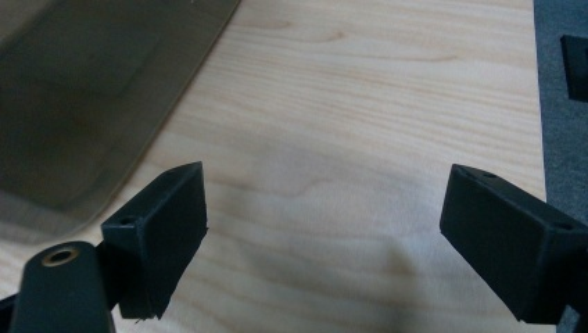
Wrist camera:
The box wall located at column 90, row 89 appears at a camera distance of 16.2 cm.
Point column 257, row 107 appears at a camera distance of 15.4 cm.
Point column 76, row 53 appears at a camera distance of 17.7 cm.
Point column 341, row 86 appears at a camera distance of 15.9 cm.
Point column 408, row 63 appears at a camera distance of 16.7 cm.
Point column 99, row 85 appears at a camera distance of 16.4 cm.
